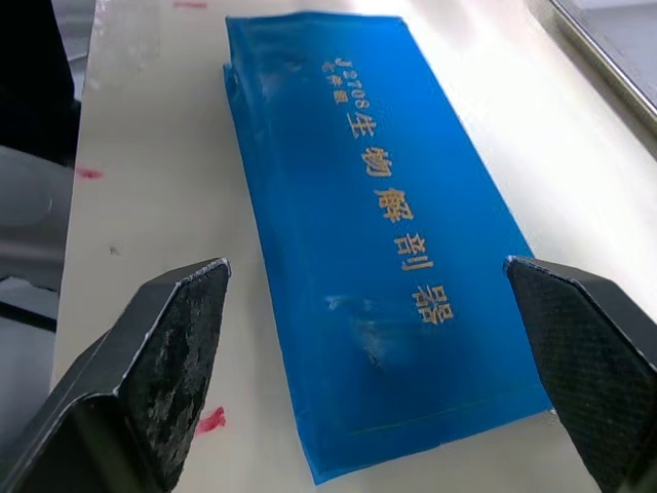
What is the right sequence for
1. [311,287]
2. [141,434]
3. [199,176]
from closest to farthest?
[141,434] → [311,287] → [199,176]

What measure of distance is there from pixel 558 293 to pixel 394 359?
1.81 inches

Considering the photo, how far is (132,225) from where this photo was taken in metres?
0.134

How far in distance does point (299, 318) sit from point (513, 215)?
9.4 cm

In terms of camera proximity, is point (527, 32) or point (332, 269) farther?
point (527, 32)

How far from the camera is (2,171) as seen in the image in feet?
0.900

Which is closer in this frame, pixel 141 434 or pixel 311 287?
pixel 141 434

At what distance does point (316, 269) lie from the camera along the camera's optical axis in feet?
0.391

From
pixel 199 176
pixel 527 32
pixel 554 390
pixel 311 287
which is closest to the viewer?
pixel 554 390

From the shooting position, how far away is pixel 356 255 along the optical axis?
0.400 ft

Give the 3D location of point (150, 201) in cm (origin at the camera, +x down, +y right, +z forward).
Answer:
(-1.5, -6.2, 13.9)

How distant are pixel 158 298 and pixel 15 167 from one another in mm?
297

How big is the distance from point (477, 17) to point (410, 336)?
0.673 ft

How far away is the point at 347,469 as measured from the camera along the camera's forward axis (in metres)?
0.098

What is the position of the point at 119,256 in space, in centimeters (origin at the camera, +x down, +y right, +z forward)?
(0.4, -6.7, 12.8)

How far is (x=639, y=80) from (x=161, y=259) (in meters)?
0.250

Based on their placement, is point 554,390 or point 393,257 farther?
point 393,257

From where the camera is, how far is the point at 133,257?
0.128 meters

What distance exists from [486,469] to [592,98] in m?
0.196

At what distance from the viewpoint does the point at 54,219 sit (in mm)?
304

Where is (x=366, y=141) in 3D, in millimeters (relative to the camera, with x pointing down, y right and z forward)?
(-37, 14, 145)

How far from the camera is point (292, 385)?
0.363 feet

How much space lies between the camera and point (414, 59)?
176 mm
